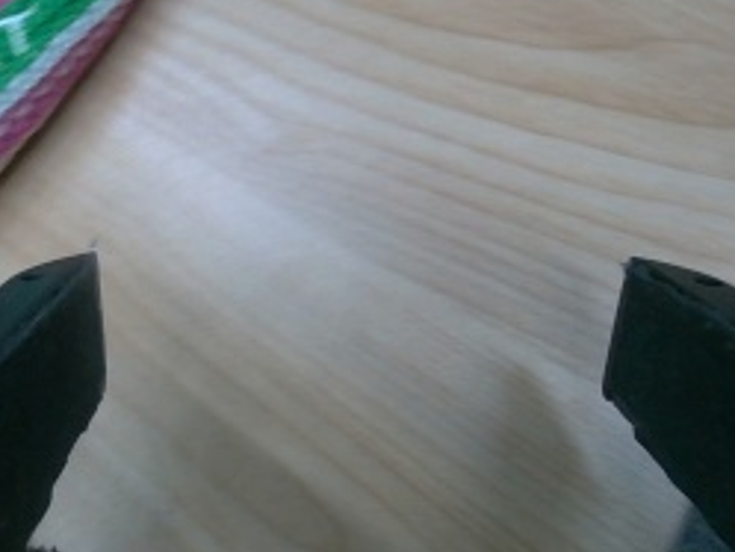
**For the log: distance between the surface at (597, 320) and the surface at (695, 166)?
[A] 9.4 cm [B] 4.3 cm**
[B] 4.3 cm

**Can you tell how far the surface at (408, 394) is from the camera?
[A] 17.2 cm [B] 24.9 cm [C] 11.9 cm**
[C] 11.9 cm

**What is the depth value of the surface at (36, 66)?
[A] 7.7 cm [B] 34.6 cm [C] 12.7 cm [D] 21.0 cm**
[C] 12.7 cm

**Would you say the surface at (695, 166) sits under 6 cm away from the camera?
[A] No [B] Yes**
[A] No

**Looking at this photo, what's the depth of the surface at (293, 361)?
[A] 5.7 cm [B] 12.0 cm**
[B] 12.0 cm

